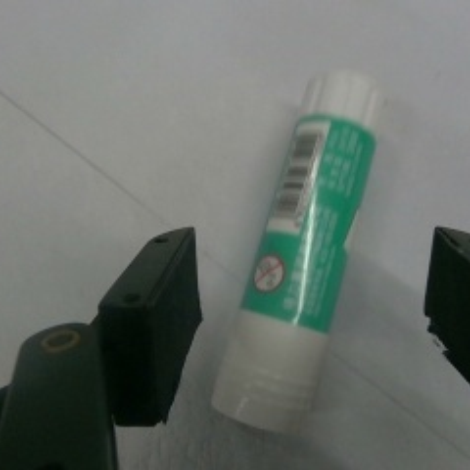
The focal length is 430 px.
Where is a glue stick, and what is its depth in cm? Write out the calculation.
Pixel: (269, 373)
Opposite edges: (254, 426), (351, 73)
Apparent span = √((351 - 254)² + (426 - 73)²) = 366 px
True span ≈ 9.6 cm
Depth = focal length × true span / apparent span = 430 × 9.6 / 366 = 11.3 cm
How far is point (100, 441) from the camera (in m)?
0.048
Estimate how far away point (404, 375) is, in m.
0.127
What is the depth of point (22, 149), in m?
0.143
